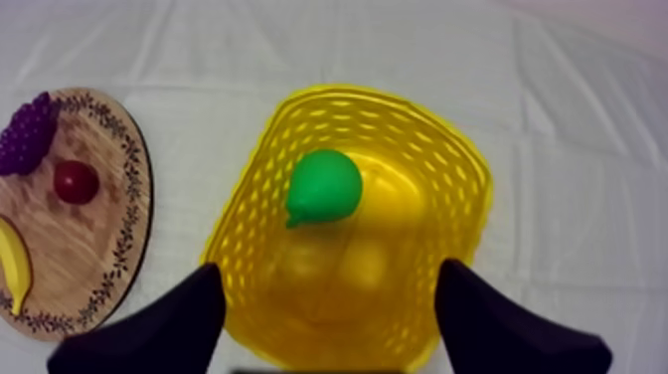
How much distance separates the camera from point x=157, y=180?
36.7 centimeters from the camera.
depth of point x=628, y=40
The camera is 42.0 centimeters from point x=628, y=40.
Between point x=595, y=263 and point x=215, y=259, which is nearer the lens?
That would be point x=215, y=259.
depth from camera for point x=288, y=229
35.2 centimeters or so.
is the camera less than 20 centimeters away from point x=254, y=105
No.
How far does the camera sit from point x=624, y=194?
Maybe 38.2 centimeters.
